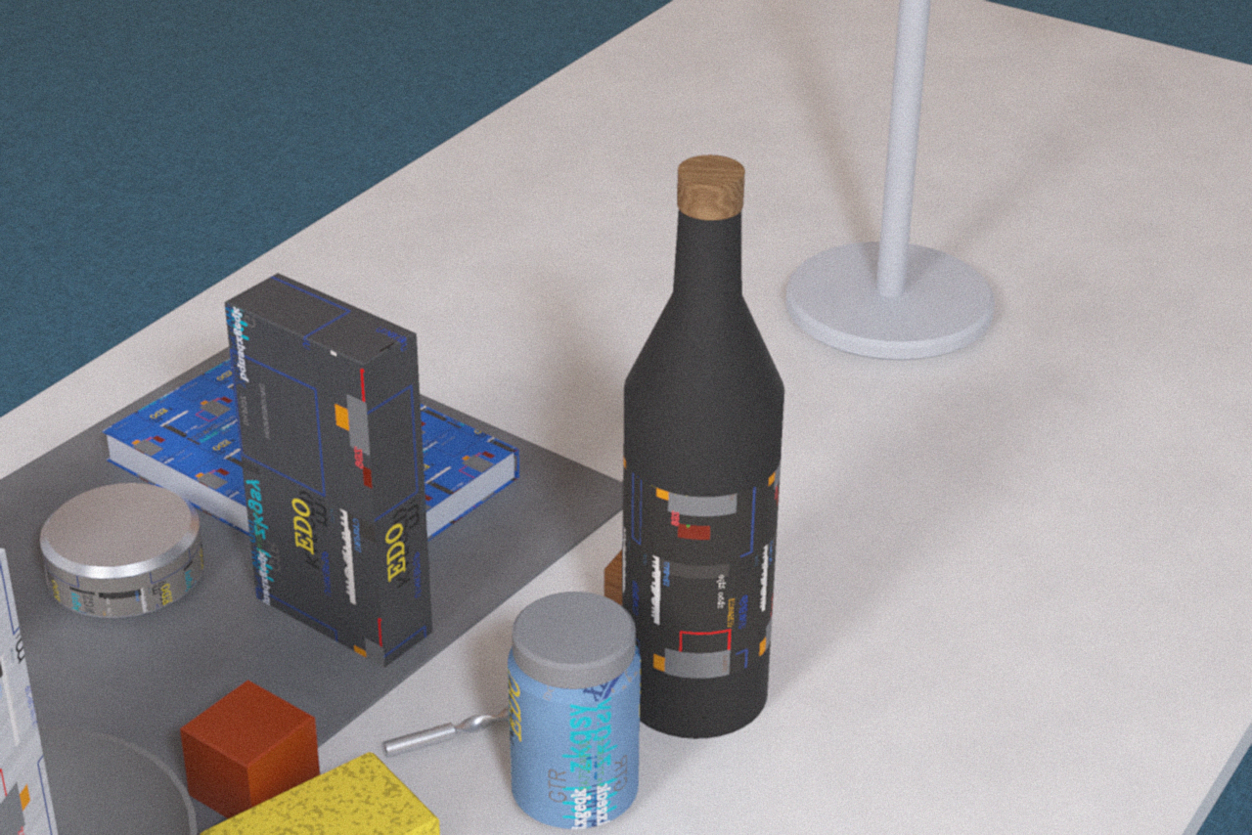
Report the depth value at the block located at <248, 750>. Looks like 1.03 meters.
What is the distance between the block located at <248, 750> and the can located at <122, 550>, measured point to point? Approximately 0.19 meters.
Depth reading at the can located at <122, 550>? The camera is 1.17 meters from the can located at <122, 550>.
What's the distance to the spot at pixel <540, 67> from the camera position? Roughly 3.49 meters from the viewpoint.
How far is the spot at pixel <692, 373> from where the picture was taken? Looks like 1.00 meters.
